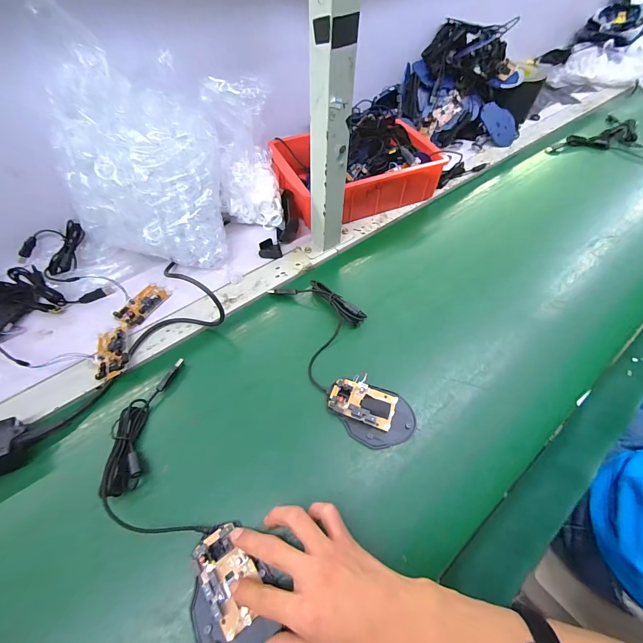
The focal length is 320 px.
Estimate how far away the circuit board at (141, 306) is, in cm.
49.3
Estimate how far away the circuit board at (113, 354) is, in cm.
44.3
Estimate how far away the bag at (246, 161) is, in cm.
53.8
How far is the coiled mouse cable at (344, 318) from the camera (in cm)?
46.6
